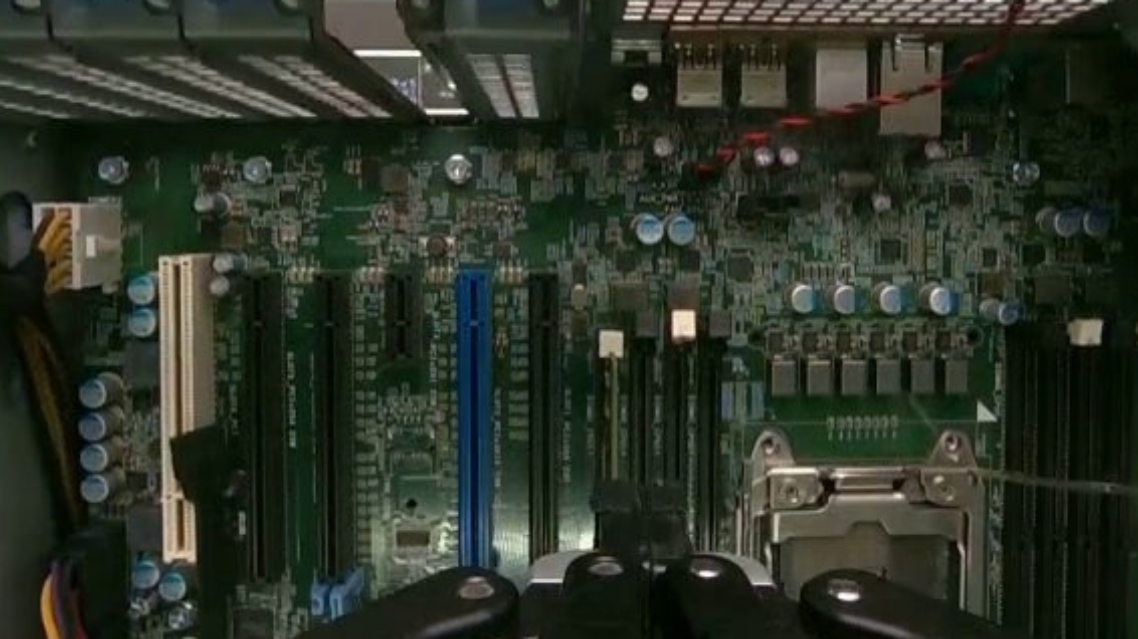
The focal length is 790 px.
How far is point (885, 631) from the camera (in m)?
0.09
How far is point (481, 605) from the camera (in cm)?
9.2
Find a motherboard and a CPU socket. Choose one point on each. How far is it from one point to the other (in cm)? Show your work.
Motherboard: at (346, 250), depth ≈ 23.4 cm
CPU socket: at (869, 503), depth ≈ 23.5 cm
Offset across the image ≈ 17.3 cm
Depth offset = 23.5 - 23.4 = 0.1 cm
Distance = √(offset across the image² + depth offset²) = √(17.3² + 0.1²) = 17.3 cm
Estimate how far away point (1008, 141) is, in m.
0.24
